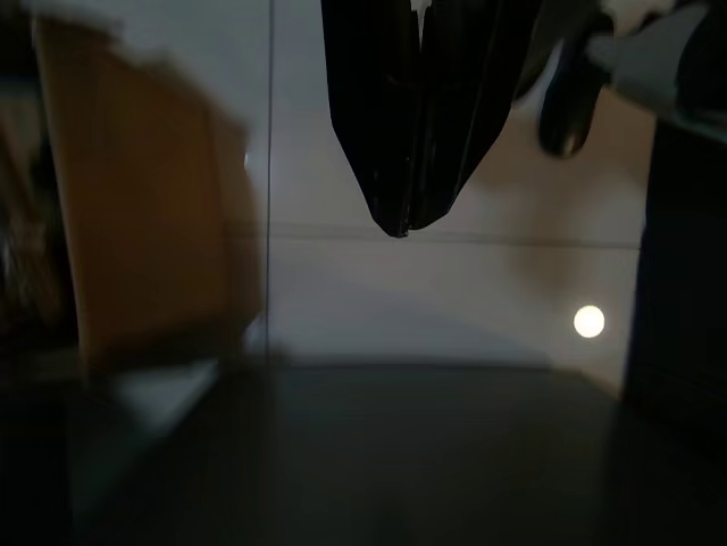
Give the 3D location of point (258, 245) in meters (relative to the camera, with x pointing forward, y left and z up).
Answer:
(0.581, 0.137, 0.046)

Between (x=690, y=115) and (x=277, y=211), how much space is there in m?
0.43

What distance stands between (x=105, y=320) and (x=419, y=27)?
0.944 feet

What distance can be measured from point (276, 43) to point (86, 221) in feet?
1.22

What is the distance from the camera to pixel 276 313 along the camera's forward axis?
23.41 inches

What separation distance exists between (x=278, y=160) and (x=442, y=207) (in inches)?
20.21

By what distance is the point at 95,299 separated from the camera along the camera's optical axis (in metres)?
0.28

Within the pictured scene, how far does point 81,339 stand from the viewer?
275mm

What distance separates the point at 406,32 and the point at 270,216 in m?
0.53

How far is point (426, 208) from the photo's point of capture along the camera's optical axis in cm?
9.0

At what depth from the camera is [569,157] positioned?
0.60m

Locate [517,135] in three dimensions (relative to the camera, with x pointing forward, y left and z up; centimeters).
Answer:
(58.9, -20.0, 19.0)

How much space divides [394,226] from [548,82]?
58.3cm

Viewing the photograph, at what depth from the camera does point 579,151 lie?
59.8 centimetres

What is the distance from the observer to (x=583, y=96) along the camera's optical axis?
543 mm

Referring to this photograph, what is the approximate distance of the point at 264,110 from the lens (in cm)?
55.7

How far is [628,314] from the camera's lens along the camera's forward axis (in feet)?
2.07

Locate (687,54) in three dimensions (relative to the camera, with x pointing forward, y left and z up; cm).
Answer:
(34.3, -24.8, 17.4)
